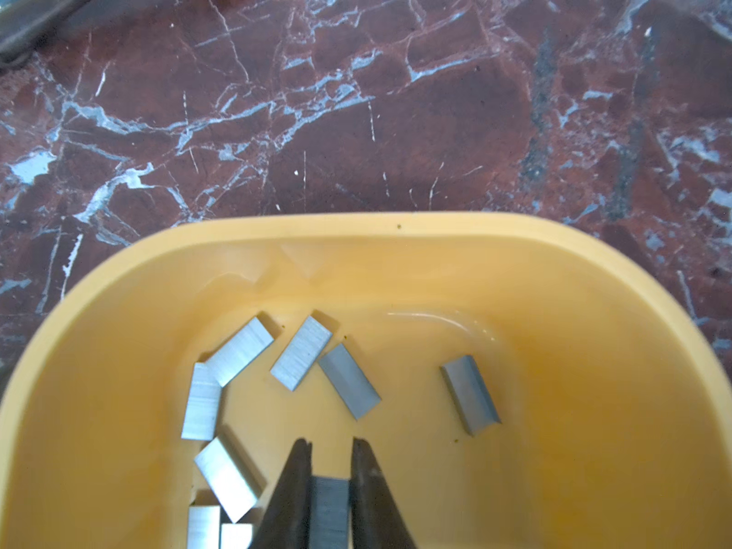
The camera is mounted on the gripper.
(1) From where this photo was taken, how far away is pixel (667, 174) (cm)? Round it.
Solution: Looks like 17 cm.
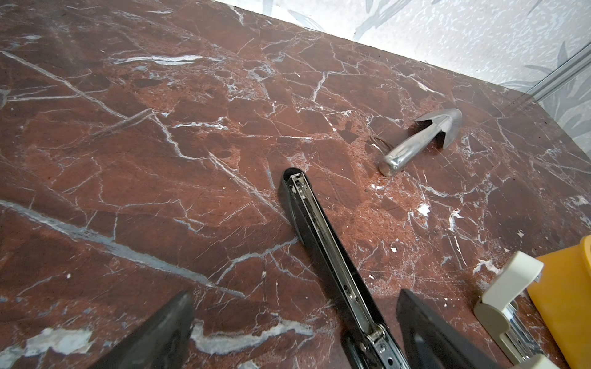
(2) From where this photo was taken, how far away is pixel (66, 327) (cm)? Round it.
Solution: Looks like 13 cm.
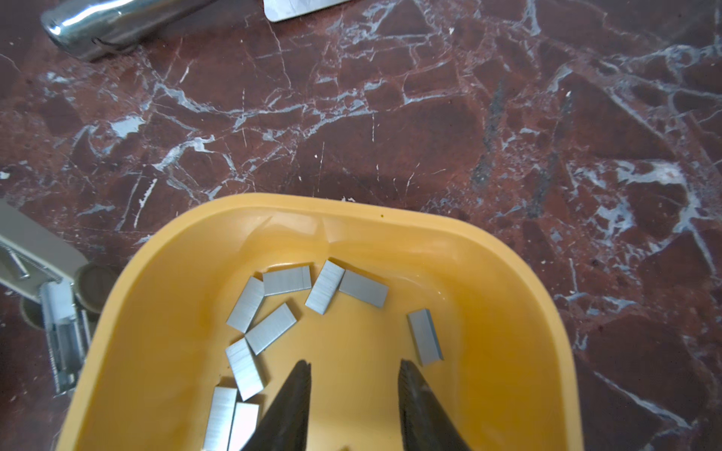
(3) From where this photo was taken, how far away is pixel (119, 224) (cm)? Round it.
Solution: Looks like 16 cm.
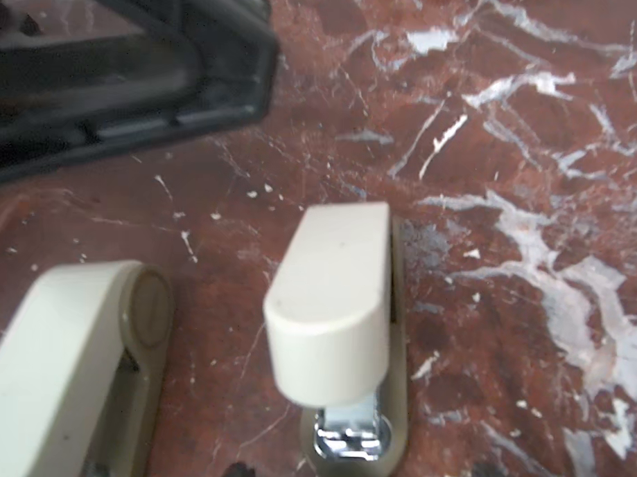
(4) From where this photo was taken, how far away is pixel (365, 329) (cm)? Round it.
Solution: Looks like 8 cm.
